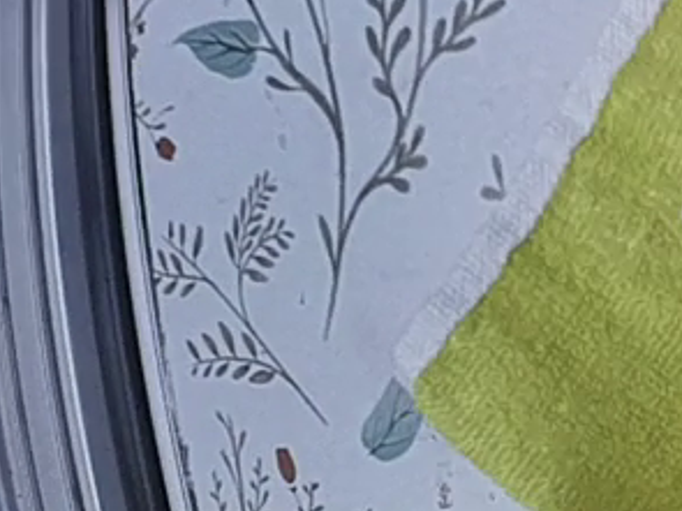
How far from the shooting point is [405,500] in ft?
0.53

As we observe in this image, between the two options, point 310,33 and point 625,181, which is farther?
point 310,33

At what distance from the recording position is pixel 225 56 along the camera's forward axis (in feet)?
0.63

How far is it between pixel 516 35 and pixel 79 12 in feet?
0.56

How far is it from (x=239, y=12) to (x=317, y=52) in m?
0.03

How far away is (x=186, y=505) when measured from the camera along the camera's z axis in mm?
207

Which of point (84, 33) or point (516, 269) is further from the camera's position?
point (84, 33)

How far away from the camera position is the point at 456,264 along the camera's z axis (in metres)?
0.15

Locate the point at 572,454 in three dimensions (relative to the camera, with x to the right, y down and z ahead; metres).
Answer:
(0.036, 0.033, 0.121)

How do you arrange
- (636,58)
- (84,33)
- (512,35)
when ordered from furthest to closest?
(84,33) → (512,35) → (636,58)

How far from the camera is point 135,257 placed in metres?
0.22

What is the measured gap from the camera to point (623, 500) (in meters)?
0.12

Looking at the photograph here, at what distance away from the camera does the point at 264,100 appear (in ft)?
0.60

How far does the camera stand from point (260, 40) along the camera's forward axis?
18.5 cm

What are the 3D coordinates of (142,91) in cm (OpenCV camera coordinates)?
(-5.7, -4.5, 21.5)

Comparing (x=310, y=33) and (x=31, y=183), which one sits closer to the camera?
(x=310, y=33)

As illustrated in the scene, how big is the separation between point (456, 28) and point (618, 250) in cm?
6.0

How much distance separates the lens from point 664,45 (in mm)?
111

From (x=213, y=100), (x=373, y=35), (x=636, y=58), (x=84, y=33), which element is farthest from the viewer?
(x=84, y=33)

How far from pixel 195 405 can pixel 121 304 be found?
0.212 ft

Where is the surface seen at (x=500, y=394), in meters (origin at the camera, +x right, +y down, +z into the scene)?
(0.026, 0.023, 0.129)

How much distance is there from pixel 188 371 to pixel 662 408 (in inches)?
4.99

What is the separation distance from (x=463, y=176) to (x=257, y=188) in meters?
0.06
